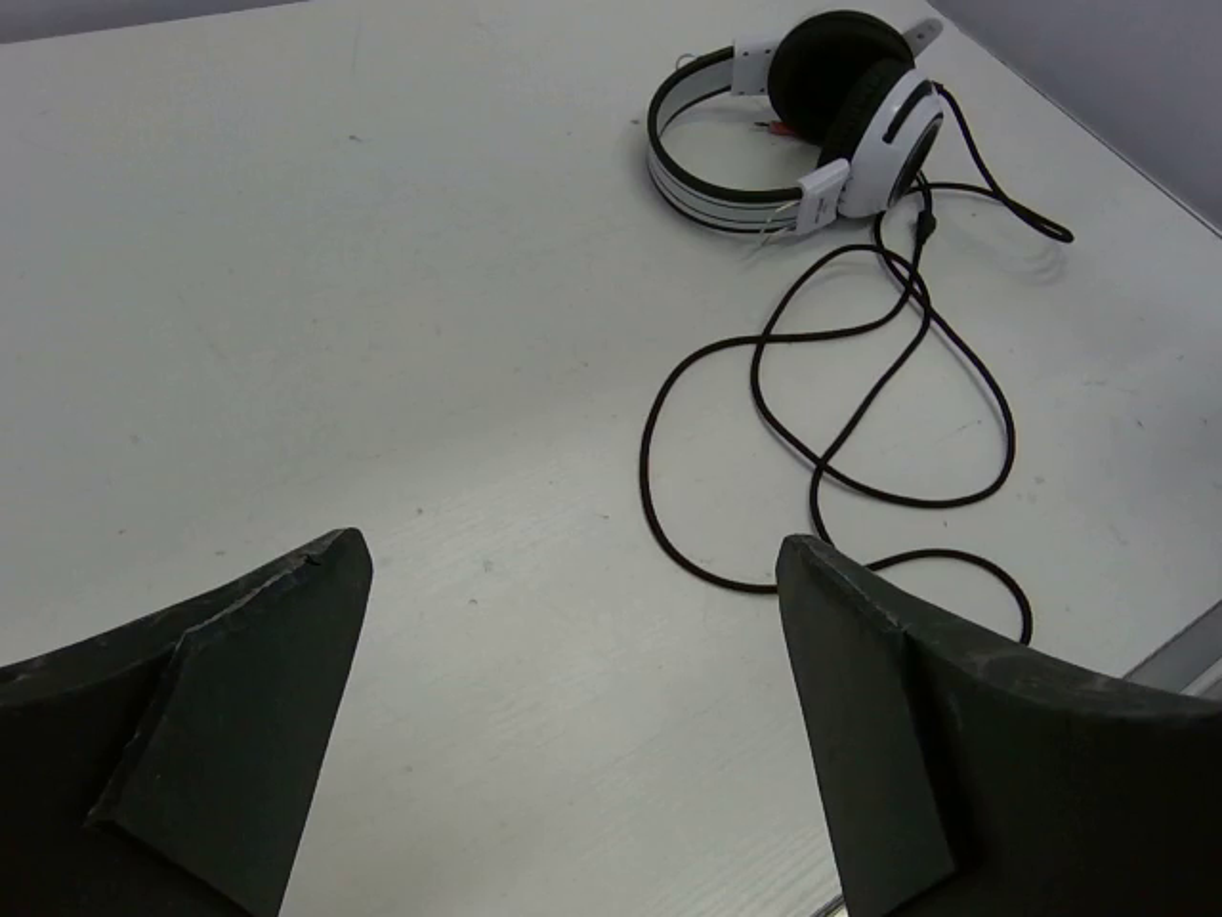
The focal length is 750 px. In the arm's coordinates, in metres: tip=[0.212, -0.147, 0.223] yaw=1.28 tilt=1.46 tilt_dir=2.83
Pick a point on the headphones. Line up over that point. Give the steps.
Headphones: at (890, 144)
Spot straight below the gripper: (509, 766)
Error right in the image ≈ 0.209 m
Error up in the image ≈ 0.361 m
Image right, in the arm's axes = (cos(yaw), sin(yaw)) = (cos(1.28), sin(1.28)) = (0.287, 0.958)
Image up, in the arm's axes = (-sin(yaw), cos(yaw)) = (-0.958, 0.287)
Move = error right × image right + error up × image up = 0.209 × (0.287, 0.958) + 0.361 × (-0.958, 0.287) = (-0.286, 0.304) m
New position = tip + move = (0.212, -0.147) + (-0.286, 0.304) = (-0.074, 0.157) m
Distance to move = √((-0.286)² + 0.304²) = 0.417 m
Lined up already (within 0.02 m)? 0.417 ≥ 0.02, so no
